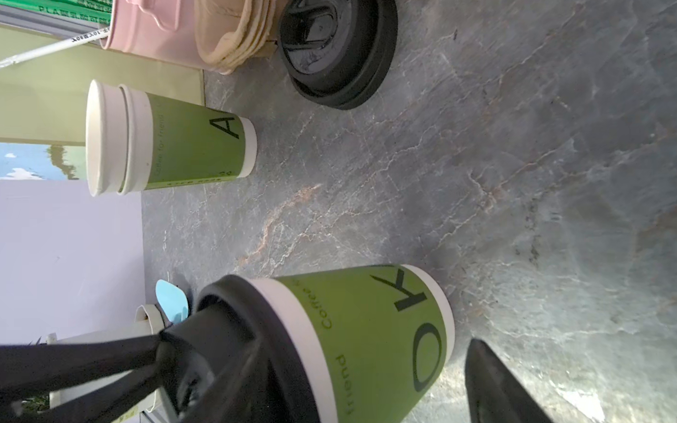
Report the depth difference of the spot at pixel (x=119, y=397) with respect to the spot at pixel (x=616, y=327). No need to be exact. 2 cm
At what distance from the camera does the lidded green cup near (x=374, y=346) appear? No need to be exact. 13 cm
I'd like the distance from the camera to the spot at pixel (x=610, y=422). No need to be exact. 13 cm
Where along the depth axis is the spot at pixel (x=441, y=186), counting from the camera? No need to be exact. 18 cm
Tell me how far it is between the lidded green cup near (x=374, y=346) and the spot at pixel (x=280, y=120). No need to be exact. 22 cm
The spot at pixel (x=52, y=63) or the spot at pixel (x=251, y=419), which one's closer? the spot at pixel (x=251, y=419)
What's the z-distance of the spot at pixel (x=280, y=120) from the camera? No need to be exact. 30 cm
